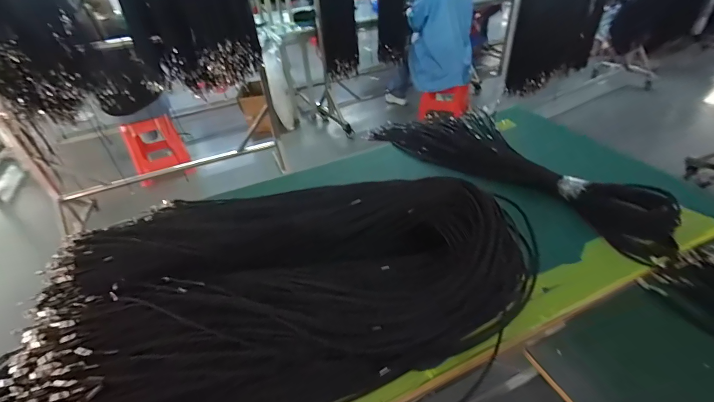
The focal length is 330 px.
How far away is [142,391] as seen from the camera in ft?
1.365

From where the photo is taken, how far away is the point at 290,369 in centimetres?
44.8

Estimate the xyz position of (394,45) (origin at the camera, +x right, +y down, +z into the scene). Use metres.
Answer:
(0.304, -1.244, 2.674)

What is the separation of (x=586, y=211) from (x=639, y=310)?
0.189 m

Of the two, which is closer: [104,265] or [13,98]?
[104,265]

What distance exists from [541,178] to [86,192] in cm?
209.9

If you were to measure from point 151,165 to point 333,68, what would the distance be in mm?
1400

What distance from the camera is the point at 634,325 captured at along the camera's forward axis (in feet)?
1.704

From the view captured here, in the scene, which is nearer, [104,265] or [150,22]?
[104,265]

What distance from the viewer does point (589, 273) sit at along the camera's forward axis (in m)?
0.538

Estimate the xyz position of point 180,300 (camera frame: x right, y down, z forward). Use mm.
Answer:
(-257, 144, 481)

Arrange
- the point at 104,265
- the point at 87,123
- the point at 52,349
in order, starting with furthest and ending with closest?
the point at 87,123
the point at 104,265
the point at 52,349

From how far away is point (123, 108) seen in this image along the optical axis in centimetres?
162.9

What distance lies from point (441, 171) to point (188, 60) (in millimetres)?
1373

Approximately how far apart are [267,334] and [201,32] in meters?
1.533

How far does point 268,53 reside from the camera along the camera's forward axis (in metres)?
2.234

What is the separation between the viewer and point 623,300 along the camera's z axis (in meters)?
0.520

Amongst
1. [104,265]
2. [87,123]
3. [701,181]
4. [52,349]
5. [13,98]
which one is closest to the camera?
[52,349]

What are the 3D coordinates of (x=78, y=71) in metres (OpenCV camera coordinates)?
(-1.232, -0.571, 1.460)

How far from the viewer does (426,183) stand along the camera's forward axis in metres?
0.547

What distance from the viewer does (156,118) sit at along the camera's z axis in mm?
2006

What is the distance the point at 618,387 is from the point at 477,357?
29.6cm

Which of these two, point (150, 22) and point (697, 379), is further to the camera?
point (150, 22)
